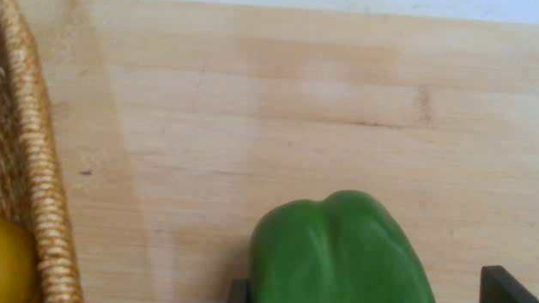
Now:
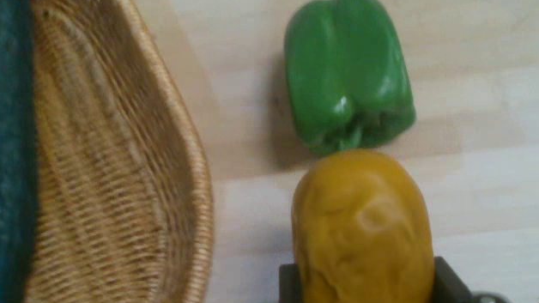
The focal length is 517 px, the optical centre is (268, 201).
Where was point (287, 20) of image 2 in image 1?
[277, 196]
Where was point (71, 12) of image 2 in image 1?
out of view
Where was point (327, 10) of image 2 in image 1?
[342, 220]
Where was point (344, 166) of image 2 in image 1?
out of view
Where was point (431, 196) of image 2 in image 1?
out of view
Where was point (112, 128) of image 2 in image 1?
out of view
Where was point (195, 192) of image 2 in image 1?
out of view
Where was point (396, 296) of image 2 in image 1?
out of view
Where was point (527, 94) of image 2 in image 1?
out of view
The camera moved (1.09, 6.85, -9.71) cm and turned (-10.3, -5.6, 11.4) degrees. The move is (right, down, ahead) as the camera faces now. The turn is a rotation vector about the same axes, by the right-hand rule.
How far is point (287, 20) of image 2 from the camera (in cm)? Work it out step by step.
Match in image 1: (277, 196)
Lens distortion: small
With the camera's turn undone = (277, 196) rotated by (10.3, 5.6, -11.4) degrees = (318, 95)
Parallax in y = 95 - 20 = 75 px
Pixels from centre = 95 - 201 = -106 px
Depth = (focal length * move down - pixels from centre * move ahead) / parallax = (517 * 6.85 - (-106) * (-9.71)) / 75 = (3541.45 - 1029.26) / 75 = 2512.19 / 75 = 33.5 cm
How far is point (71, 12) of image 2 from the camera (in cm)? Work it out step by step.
Match in image 1: out of view, so can't triangulate
Depth ~ 35.2 cm
